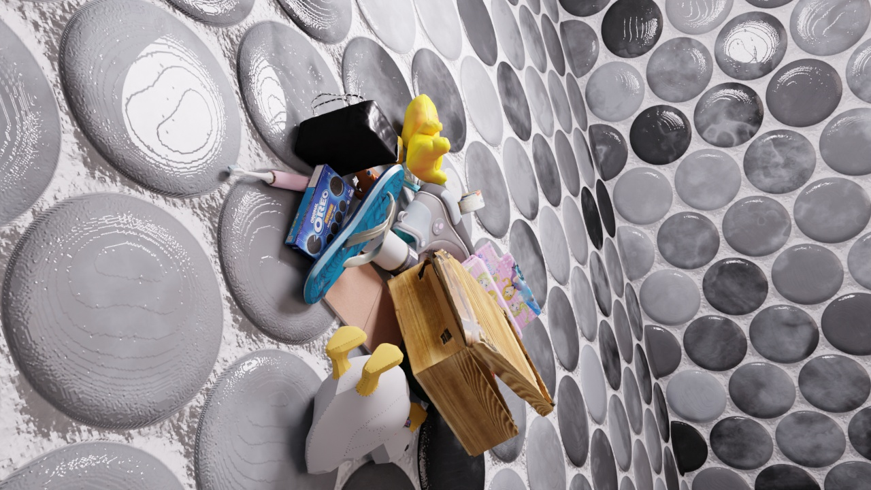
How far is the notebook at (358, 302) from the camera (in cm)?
112.0
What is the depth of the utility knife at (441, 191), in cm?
133.0
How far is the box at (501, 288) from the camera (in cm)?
132.9
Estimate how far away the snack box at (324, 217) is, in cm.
101.8
